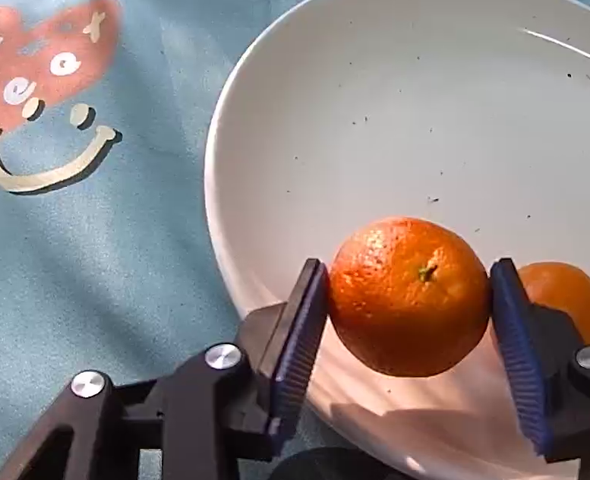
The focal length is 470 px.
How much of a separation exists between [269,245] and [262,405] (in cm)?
8.3

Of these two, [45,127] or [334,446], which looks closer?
[334,446]

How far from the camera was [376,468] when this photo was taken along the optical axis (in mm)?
141

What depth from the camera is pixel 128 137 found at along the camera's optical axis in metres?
0.20

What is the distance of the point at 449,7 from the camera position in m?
0.22

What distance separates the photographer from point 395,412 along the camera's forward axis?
0.444 feet

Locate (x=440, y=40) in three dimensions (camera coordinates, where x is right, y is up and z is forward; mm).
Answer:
(74, 104, 219)

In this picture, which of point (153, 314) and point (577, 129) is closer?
point (153, 314)

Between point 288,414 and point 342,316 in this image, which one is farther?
point 342,316

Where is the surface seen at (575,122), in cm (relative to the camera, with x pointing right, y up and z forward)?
(14.2, 5.7, 20.1)

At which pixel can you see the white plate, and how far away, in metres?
[453,94], 0.208 metres

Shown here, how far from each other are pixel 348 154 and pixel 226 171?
5.8 cm

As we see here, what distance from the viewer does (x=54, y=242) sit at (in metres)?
0.18

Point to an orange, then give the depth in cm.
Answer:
[409, 295], 10.6 cm

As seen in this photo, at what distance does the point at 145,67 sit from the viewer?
0.718 feet

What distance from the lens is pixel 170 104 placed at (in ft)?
0.68

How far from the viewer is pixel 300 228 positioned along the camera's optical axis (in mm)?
172

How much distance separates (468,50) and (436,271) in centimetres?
16.5

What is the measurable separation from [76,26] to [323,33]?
0.15m

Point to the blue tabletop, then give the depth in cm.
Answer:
(28,246), 17.6 cm
